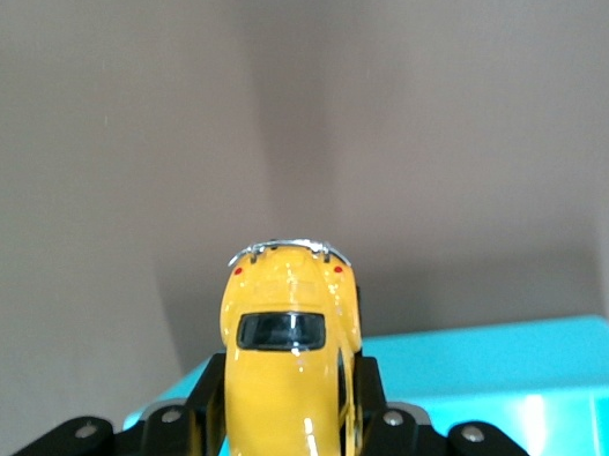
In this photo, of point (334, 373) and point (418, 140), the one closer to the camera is point (334, 373).
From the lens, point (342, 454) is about 5.5 inches away.
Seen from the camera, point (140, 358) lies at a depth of 15.8 inches.
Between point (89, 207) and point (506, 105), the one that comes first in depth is point (506, 105).
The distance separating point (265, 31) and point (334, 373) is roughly 10.0 inches.
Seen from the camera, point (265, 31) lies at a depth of 12.1 inches.
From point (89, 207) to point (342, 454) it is 12.7 inches.
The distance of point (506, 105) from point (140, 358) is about 14.0 inches.
